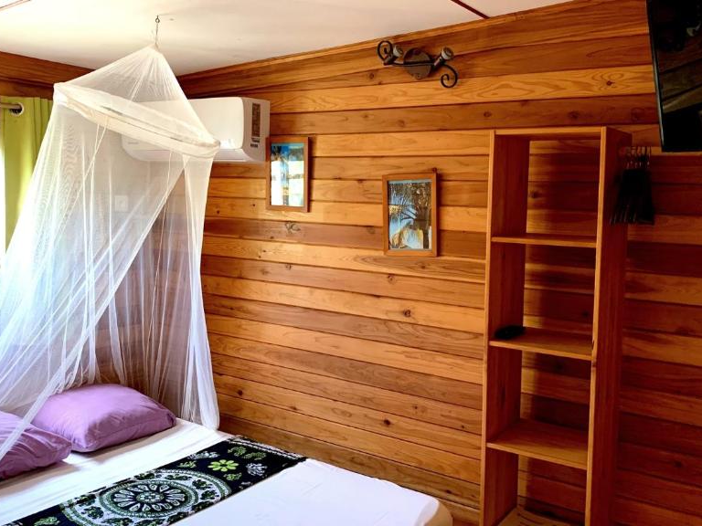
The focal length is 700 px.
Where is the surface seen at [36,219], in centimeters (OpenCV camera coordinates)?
(-113, -16, 246)

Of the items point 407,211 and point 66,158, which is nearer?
point 66,158

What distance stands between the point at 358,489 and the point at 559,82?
174cm

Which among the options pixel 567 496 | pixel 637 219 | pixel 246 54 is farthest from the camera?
pixel 246 54

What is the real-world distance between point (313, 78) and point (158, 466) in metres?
1.91

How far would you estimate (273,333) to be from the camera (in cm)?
363

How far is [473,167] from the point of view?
2886mm

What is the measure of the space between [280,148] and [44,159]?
1325mm

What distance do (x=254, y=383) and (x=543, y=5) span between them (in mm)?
2314

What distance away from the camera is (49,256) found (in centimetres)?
247

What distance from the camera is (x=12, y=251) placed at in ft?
8.26

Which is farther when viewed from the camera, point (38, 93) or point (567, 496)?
point (38, 93)

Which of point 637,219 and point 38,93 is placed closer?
point 637,219

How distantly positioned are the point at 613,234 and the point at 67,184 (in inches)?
74.9

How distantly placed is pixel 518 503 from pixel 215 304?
1.94 metres

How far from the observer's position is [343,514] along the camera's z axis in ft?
8.20

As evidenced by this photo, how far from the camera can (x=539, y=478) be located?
2776 mm

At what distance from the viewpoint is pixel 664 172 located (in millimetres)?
2454

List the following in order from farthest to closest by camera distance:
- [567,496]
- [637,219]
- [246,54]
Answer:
[246,54] → [567,496] → [637,219]

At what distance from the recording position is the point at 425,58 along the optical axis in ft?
9.60

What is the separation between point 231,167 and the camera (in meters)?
3.79

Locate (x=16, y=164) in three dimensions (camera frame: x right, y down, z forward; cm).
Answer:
(-171, -50, 351)

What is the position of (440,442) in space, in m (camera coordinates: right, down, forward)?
(0.38, 0.78, 3.03)
